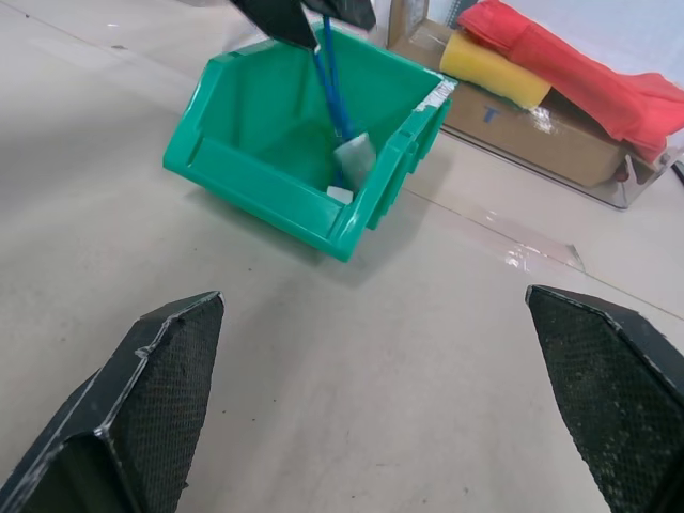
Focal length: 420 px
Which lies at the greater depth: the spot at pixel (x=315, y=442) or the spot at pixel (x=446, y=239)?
spot at pixel (x=446, y=239)

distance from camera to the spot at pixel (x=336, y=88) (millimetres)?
317

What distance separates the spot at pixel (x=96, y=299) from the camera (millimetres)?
197

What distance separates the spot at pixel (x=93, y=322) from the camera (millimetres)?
188

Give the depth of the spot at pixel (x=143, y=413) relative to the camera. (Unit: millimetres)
64

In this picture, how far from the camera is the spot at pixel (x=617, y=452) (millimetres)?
69

